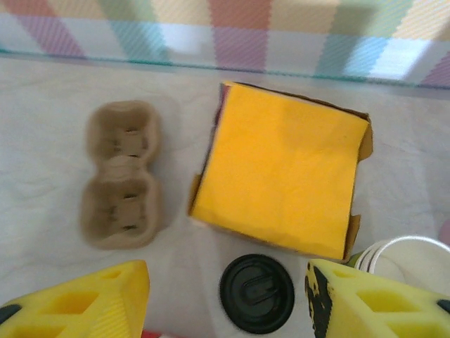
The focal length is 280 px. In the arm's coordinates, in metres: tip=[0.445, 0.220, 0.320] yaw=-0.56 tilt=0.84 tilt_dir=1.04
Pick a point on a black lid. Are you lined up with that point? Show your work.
Black lid: at (256, 293)
Where the gripper would land, going straight down: (234, 277)
Error right in the image ≈ 0.027 m
Error up in the image ≈ -0.019 m
Image right, in the arm's axes = (cos(yaw), sin(yaw)) = (cos(-0.56), sin(-0.56)) = (0.847, -0.531)
Image up, in the arm's axes = (-sin(yaw), cos(yaw)) = (0.531, 0.847)
Move = error right × image right + error up × image up = 0.027 × (0.847, -0.531) + (-0.019) × (0.531, 0.847) = (0.013, -0.030) m
Goal = tip + move = (0.445, 0.220) + (0.013, -0.030) = (0.458, 0.190) m
Distance to move = √(0.013² + (-0.030)²) = 0.033 m
Lined up (within 0.02 m)? 0.033 ≥ 0.02, so no
